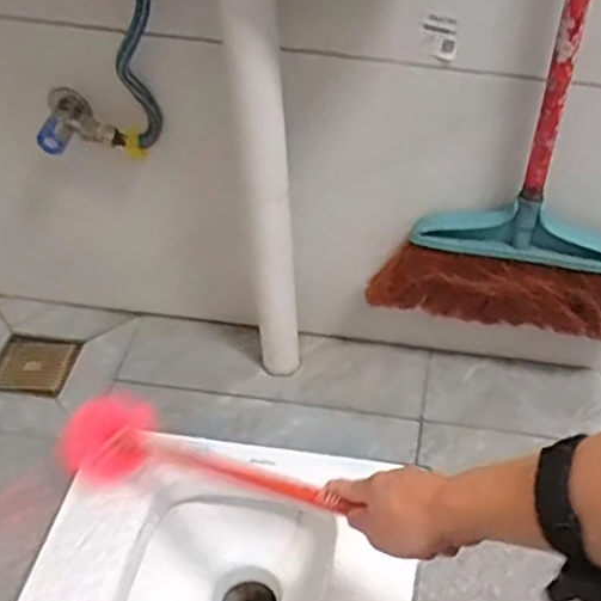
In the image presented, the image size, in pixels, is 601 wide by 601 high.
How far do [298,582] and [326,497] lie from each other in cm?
31.6

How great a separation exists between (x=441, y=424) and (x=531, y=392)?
0.443 feet

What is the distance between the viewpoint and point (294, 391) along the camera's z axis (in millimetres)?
968

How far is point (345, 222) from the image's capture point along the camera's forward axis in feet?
3.092

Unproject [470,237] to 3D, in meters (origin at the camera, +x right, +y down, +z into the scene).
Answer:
(0.191, -0.069, 0.845)

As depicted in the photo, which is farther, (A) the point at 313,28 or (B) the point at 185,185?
(B) the point at 185,185

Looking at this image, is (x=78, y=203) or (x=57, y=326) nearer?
(x=78, y=203)

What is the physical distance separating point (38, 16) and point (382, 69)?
1.122 feet

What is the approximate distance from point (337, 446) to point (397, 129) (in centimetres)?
37.4

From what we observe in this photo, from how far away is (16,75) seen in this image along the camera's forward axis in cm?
88.9

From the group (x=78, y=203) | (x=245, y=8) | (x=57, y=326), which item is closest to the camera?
(x=245, y=8)

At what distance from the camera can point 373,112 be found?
0.838 meters

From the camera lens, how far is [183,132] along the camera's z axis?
88.1cm

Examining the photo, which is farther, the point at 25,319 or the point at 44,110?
the point at 25,319

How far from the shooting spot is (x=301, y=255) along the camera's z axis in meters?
0.972

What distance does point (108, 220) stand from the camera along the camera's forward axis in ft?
3.258

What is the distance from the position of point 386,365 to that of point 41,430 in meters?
0.435

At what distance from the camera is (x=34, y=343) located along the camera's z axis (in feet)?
3.488

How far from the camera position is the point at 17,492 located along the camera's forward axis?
0.848 metres

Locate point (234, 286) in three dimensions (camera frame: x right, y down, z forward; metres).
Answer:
(-0.082, -0.014, 1.007)

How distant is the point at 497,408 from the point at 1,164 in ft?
2.187

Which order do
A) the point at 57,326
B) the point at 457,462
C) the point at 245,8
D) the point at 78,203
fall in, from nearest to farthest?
the point at 245,8, the point at 457,462, the point at 78,203, the point at 57,326

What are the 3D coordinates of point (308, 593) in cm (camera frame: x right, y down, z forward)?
(0.9, 35.6, 87.9)
